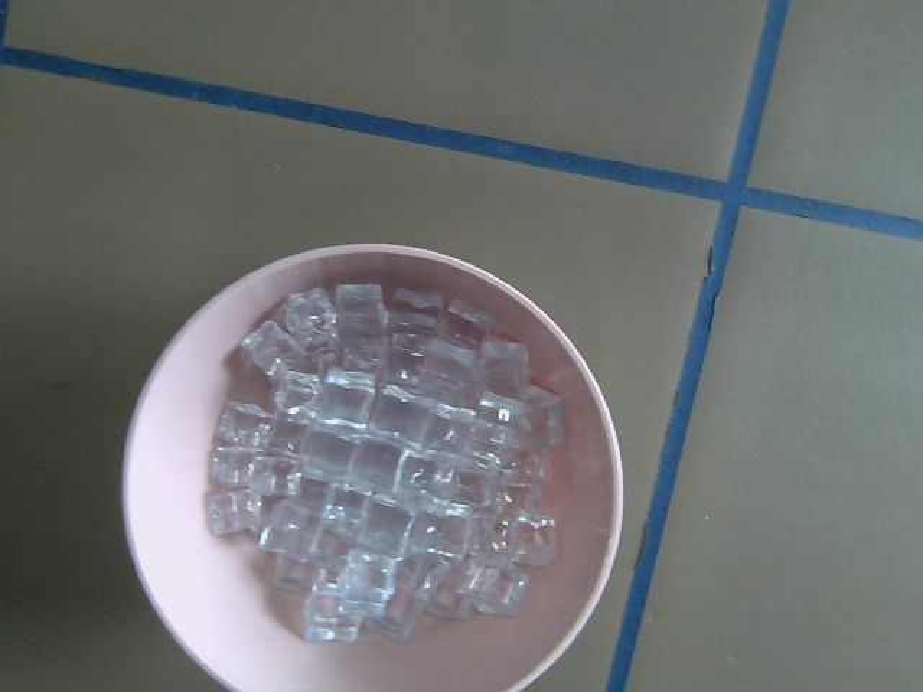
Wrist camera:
### With axes x right, y down, z forward, give the vector in meters that goes from the camera to the ice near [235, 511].
-0.109, 0.080, 0.320

